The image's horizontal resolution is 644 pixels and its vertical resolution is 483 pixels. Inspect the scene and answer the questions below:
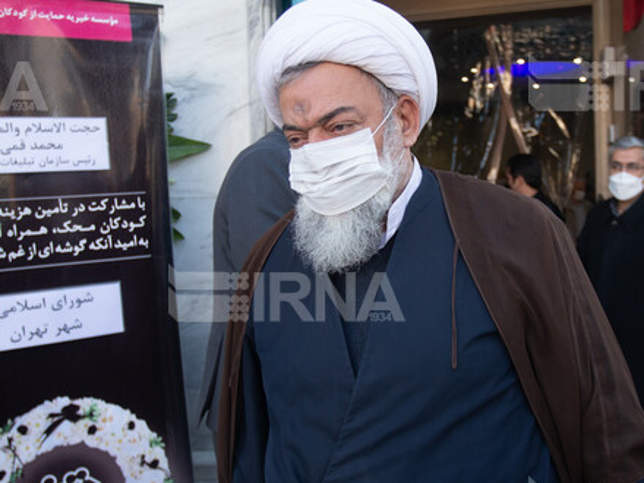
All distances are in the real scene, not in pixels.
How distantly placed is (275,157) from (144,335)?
96 cm

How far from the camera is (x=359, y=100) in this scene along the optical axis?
4.46 feet

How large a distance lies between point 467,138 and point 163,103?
215 inches

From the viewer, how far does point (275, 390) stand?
1.36 m

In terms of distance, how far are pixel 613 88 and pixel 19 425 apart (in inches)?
233

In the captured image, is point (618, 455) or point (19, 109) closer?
point (618, 455)

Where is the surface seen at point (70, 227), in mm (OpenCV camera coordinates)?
(-806, -42, 2560)

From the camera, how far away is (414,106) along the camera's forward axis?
145cm

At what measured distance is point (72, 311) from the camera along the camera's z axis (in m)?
2.55

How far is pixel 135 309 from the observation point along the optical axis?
8.75ft

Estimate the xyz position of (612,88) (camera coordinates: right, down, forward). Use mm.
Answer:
(2669, -1401, 6754)

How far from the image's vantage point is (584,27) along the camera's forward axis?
7324mm

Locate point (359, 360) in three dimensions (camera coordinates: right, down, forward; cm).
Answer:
(7, 20, 127)

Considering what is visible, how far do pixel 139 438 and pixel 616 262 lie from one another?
218 cm

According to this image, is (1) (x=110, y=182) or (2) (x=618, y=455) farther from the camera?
(1) (x=110, y=182)

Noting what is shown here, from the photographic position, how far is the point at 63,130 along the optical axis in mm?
2555

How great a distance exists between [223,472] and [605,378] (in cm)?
77

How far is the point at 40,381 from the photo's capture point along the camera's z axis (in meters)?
2.50

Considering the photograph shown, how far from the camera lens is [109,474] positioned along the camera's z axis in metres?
2.59

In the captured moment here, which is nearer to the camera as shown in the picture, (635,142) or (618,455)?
(618,455)

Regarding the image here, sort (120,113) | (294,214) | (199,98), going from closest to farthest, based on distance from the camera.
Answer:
(294,214) → (120,113) → (199,98)

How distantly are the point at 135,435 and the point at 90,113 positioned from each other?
3.58 feet

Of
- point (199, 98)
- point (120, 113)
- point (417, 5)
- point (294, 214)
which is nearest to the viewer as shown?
point (294, 214)
